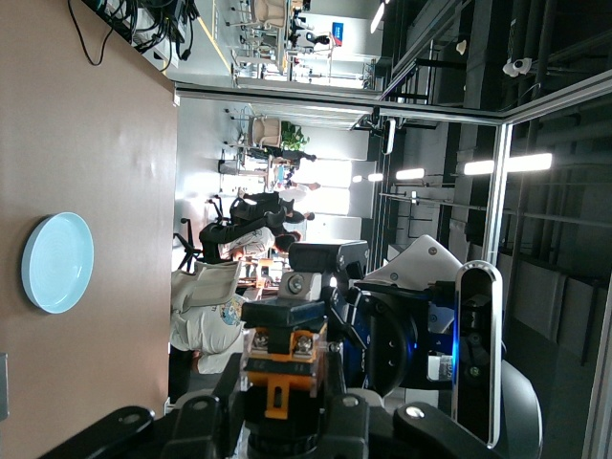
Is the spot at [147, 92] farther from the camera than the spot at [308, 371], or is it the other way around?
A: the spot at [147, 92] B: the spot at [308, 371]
A
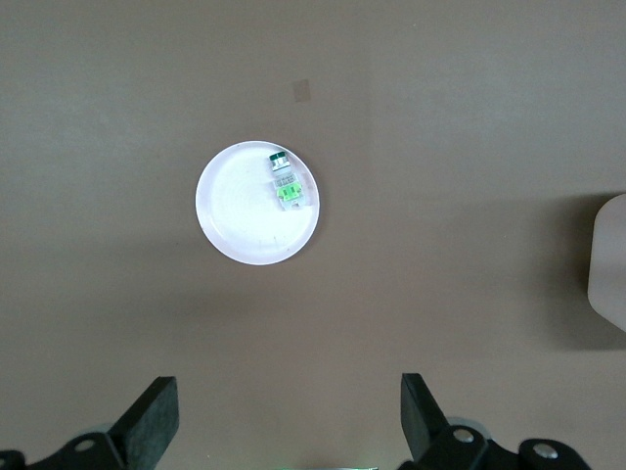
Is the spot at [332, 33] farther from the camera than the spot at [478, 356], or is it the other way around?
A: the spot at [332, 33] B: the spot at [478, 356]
B
